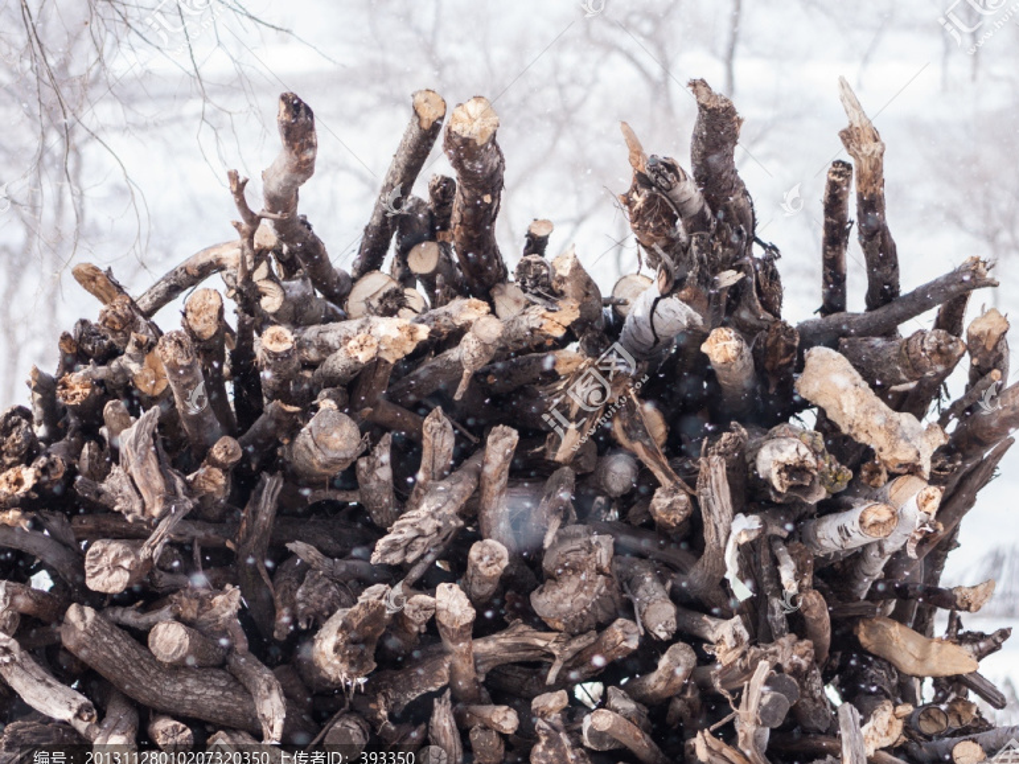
Please estimate how far the spot at [545, 323] lies from the thick log @ [870, 202]. Answer in feet.
Answer:
2.3 feet
Using depth, how far is the spot at [368, 303] from the spot at [615, 641] (feet)?
Answer:
3.1 feet
What is the depth value of the thick log @ [870, 202] (feet)?
Answer:
9.2 feet
What distance is the spot at [615, 641] from the camera at (feet)?
Answer:
8.4 feet
depth of the spot at [545, 323]
Answer in feet.
Answer:
8.6 feet
From this vantage point, how far off is the spot at [722, 124] (feet)?
Answer:
8.8 feet
Looking at this photo, what's the depth of the spot at [368, 303] (feet)?
Answer:
9.9 feet
